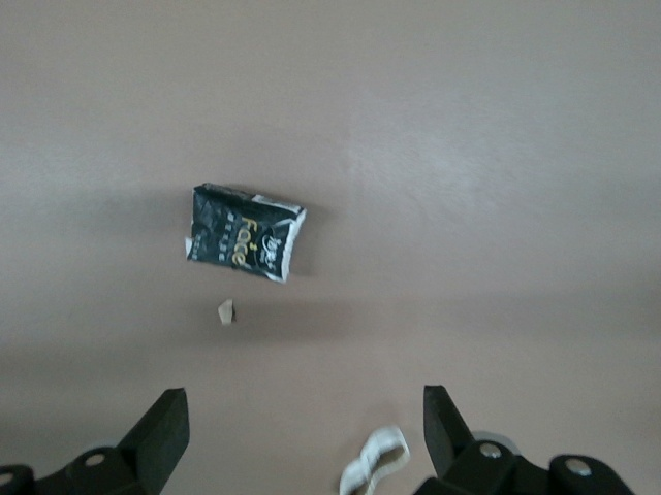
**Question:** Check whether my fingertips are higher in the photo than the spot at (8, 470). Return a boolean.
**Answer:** true

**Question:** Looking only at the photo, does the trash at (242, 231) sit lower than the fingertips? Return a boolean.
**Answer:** false

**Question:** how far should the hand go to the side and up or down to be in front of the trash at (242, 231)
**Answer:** 4.9 centimetres to the left and 5.9 centimetres up

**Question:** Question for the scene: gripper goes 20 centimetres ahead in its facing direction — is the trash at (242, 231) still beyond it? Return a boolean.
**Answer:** false

